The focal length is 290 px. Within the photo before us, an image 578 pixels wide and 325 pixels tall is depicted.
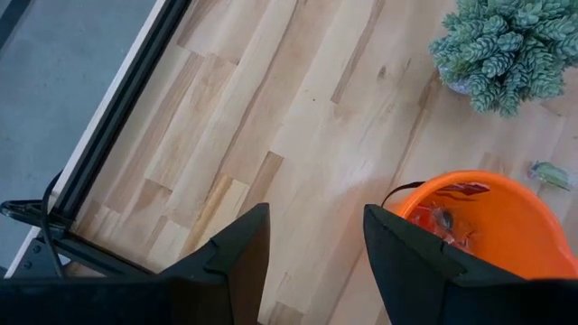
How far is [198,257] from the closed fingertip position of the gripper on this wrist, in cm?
5.4

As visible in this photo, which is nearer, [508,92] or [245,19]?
[508,92]

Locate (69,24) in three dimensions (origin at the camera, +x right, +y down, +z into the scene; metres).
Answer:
(-0.950, -0.601, 1.236)

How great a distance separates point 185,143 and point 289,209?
161 mm

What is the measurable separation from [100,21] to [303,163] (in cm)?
134.2

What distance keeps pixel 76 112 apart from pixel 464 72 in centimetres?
141.2

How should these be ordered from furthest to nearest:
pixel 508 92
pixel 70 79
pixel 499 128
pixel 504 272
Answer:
pixel 70 79
pixel 499 128
pixel 508 92
pixel 504 272

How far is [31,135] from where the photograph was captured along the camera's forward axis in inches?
47.21

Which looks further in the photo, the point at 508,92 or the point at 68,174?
the point at 68,174

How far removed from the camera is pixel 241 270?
0.066 meters

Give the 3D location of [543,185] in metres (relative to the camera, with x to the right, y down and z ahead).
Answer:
(0.340, 0.027, 0.391)

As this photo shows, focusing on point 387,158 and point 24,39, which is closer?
point 387,158

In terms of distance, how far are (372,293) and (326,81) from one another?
284 mm

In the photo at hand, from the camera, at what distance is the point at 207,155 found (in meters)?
0.381

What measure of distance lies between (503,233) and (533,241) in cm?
3.0

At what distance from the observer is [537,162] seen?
394 mm

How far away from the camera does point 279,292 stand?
0.371 meters

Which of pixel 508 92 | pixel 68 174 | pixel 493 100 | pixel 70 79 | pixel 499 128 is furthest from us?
pixel 70 79

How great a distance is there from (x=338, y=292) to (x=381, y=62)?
311 mm

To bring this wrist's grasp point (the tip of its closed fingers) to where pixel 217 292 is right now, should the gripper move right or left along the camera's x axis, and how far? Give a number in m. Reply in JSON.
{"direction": "left", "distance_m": 0.023}

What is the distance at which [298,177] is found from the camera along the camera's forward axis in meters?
0.382

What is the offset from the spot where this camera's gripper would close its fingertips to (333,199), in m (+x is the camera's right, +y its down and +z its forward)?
(0.045, 0.025, 0.272)

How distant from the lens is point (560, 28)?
0.263 metres

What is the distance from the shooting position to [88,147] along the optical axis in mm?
362

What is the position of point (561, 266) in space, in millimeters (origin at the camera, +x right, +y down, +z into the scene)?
(235, 88, 252)

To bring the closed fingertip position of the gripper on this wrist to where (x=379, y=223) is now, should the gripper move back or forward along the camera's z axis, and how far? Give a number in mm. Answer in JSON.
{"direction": "back", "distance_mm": 20}

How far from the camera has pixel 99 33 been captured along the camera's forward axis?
1233 mm
